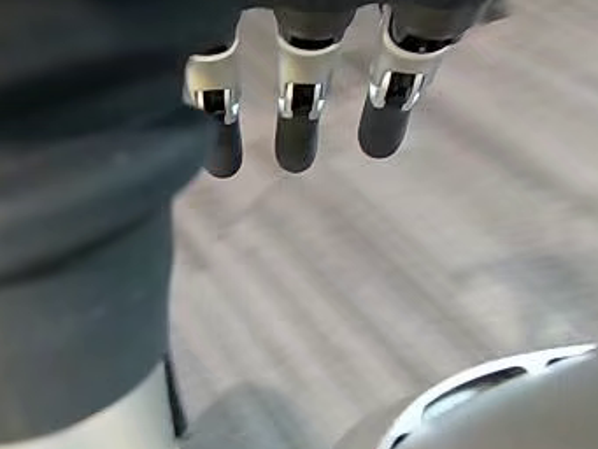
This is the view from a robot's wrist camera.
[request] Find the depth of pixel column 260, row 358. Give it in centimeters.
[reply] approximately 68.5 cm
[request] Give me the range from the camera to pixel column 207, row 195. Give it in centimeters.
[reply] approximately 80.2 cm
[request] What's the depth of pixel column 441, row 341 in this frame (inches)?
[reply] approximately 23.5 in
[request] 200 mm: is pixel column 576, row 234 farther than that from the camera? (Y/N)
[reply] Y
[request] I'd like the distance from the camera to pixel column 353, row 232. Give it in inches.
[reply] approximately 26.8 in
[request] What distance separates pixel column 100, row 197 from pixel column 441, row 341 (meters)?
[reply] approximately 0.586 m
